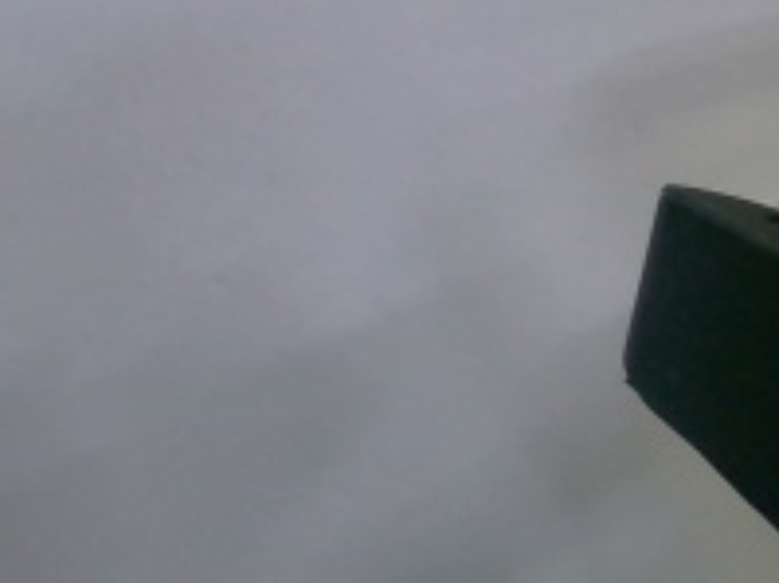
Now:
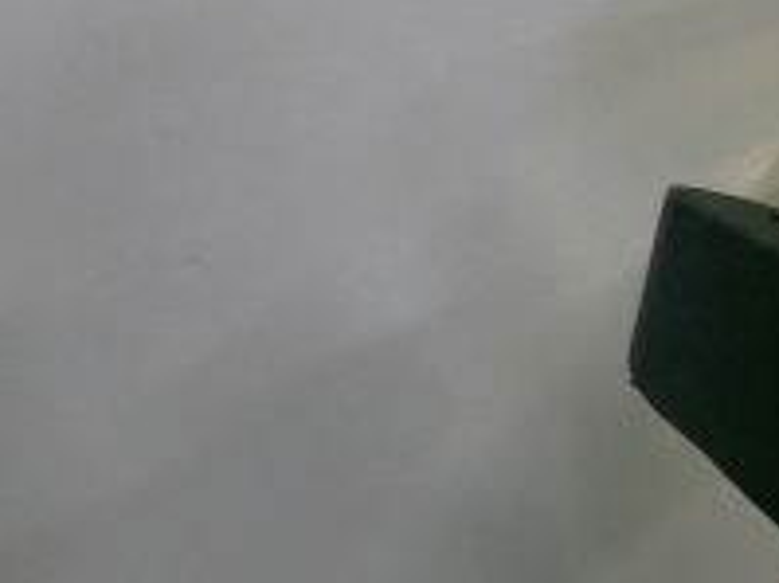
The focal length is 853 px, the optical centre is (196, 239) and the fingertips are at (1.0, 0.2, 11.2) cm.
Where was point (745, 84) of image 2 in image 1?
[740, 142]
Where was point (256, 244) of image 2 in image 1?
[268, 264]
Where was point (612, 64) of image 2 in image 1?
[616, 116]
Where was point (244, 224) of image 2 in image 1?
[258, 245]
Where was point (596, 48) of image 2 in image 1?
[602, 100]
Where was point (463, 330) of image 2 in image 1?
[465, 354]
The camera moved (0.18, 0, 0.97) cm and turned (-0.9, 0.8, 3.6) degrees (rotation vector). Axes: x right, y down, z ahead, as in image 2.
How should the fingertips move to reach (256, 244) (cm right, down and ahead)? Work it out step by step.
Same point in image 1: (268, 264)
Lens distortion: small
Corrected for the turn = (268, 264) rotated by (0.9, -0.8, -3.6) degrees = (257, 246)
Parallax in y = 246 - 244 = 2 px, too small to triangulate
Depth ≈ 12.7 cm
Right of the camera = (x - centre x) × depth / focal length = (256 - 196) × 12.7 / 853 = 0.9 cm
Down from the camera = (y - centre y) × depth / focal length = (244 - 239) × 12.7 / 853 = 0.1 cm
From the fingertips = (right, down, depth) - fingertips = (0.9, 0.1, 12.7) - (1.0, 0.2, 11.2) = (-0.1, -0.1, 1.5) cm
Between the fingers? no
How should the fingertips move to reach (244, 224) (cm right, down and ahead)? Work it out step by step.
Same point in image 1: (258, 245)
Lens distortion: small
Corrected for the turn = (258, 245) rotated by (0.9, -0.8, -3.6) degrees = (246, 228)
Parallax in y = 228 - 224 = 4 px, too small to triangulate
Depth ≈ 12.8 cm
Right of the camera = (x - centre x) × depth / focal length = (244 - 196) × 12.8 / 853 = 0.7 cm
Down from the camera = (y - centre y) × depth / focal length = (224 - 239) × 12.8 / 853 = -0.2 cm
From the fingertips = (right, down, depth) - fingertips = (0.7, -0.2, 12.8) - (1.0, 0.2, 11.2) = (-0.3, -0.4, 1.6) cm
Between the fingers? no
